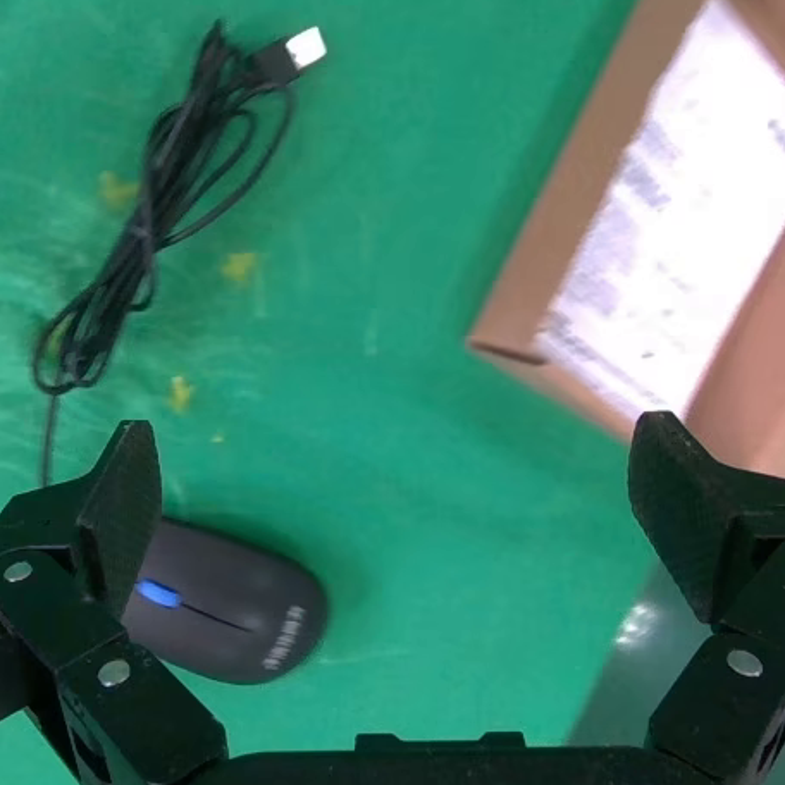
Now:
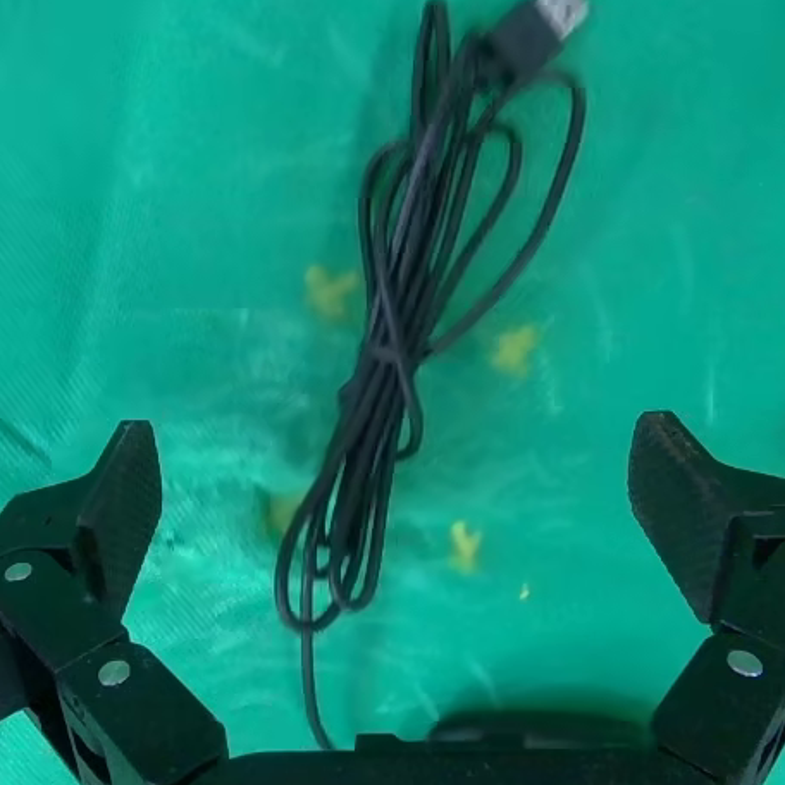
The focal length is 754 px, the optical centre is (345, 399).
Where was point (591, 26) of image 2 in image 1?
[322, 65]
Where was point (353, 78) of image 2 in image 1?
[157, 56]
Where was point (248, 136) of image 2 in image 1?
[78, 73]
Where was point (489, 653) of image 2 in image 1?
[186, 477]
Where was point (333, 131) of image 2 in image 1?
[137, 86]
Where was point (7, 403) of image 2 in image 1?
out of view
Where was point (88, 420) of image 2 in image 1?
out of view
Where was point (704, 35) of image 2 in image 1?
[400, 96]
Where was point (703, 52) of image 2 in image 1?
[398, 107]
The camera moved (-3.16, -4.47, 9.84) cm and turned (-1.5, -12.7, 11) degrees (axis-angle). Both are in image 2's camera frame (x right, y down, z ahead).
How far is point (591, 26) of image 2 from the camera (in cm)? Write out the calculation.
In image 1: (322, 65)
Lens distortion: small
With the camera's turn undone = (322, 65) rotated by (1.5, 12.7, -11) degrees = (423, 33)
Parallax in x = 423 - 591 = -168 px
Pixels from centre = 423 - 345 = 78 px
Depth = (focal length · move right - pixels from centre · move ahead) / parallax = (754 · (-3.16) - 78 · 9.84) / (-168) = (-2382.64 - 767.52) / (-168) = -3150.16 / (-168) = 18.8 cm
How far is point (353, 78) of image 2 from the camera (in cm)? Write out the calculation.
In image 1: (157, 56)
Lens distortion: small
With the camera's turn undone = (157, 56) rotated by (1.5, 12.7, -11) degrees = (264, 71)
Parallax in x = 264 - 353 = -89 px
Pixels from centre = 264 - 345 = -81 px
Depth = (focal length · move right - pixels from centre · move ahead) / parallax = (754 · (-3.16) - (-81) · 9.84) / (-89) = (-2382.64 - (-797.04)) / (-89) = -1585.6 / (-89) = 17.8 cm
